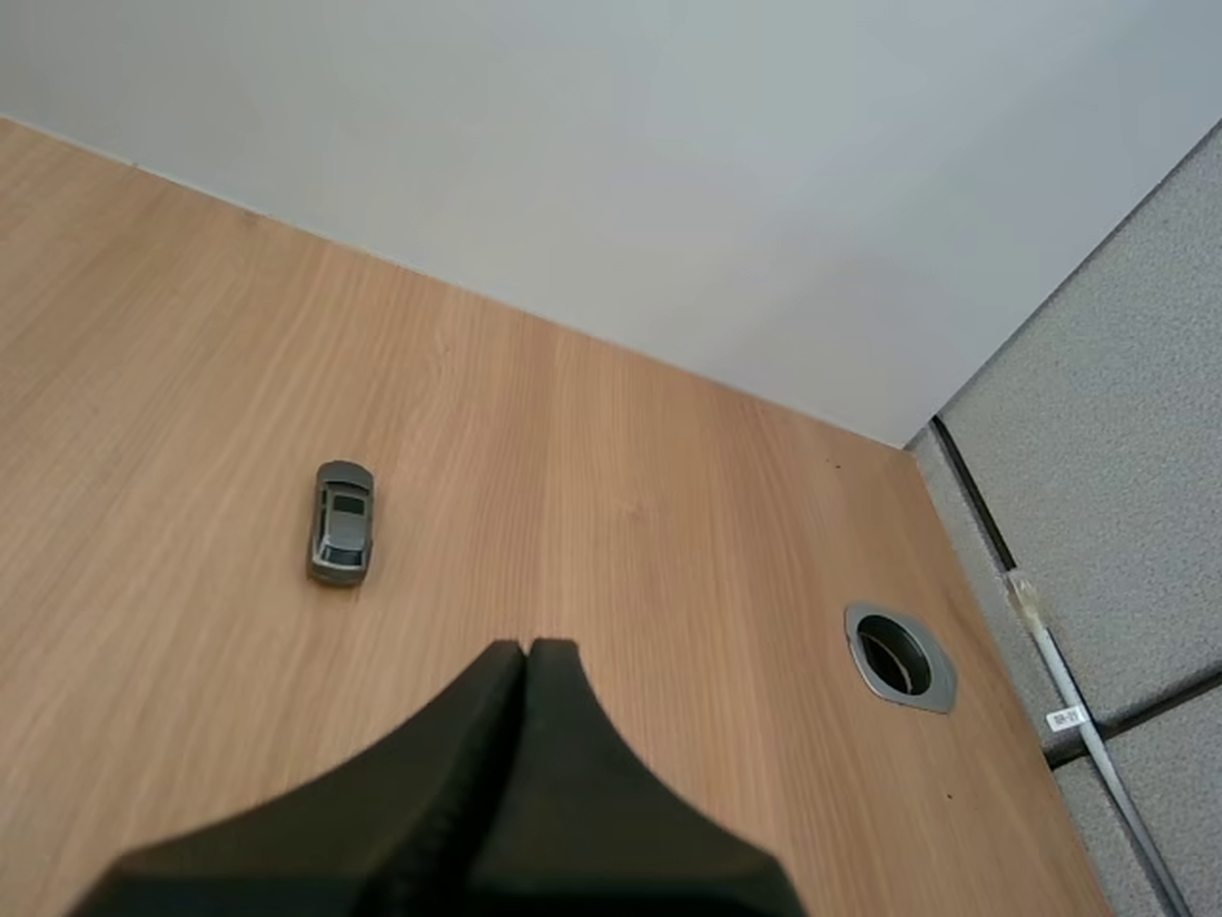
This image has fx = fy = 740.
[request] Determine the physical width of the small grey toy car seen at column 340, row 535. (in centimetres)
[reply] ~2.5 centimetres
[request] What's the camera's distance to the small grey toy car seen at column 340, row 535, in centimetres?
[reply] ~32.4 centimetres
